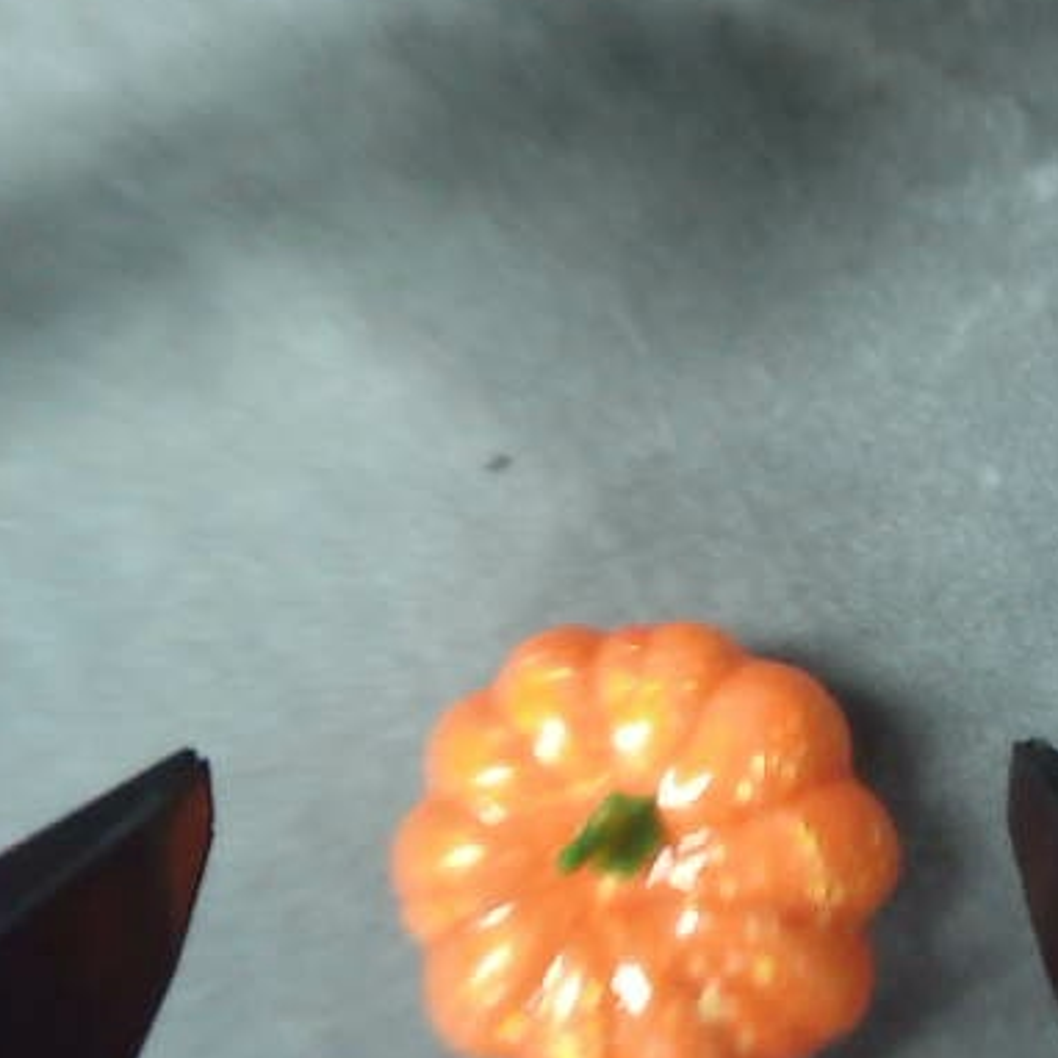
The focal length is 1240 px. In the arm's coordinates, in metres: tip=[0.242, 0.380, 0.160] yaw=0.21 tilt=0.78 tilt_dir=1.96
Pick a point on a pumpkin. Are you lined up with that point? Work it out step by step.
Pumpkin: pixel (649, 909)
Spot straight below the gripper: (697, 868)
Offset right in the image ~ -0.007 m
Offset up in the image ~ -0.006 m
Image right, in the arm's axes = (cos(yaw), sin(yaw)) = (cos(0.21), sin(0.21)) = (0.978, 0.208)
Image up, in the arm's axes = (-sin(yaw), cos(yaw)) = (-0.208, 0.978)
Move = offset right * image right + offset up * image up = -0.007 * (0.978, 0.208) + (-0.006) * (-0.208, 0.978) = (-0.006, -0.007) m
Goal = tip + move = (0.242, 0.380) + (-0.006, -0.007) = (0.236, 0.373) m
Length of the move = sqrt((-0.006)**2 + (-0.007)**2) = 0.009 m
Lined up (within 0.02 m)? 0.009 < 0.02, so yes
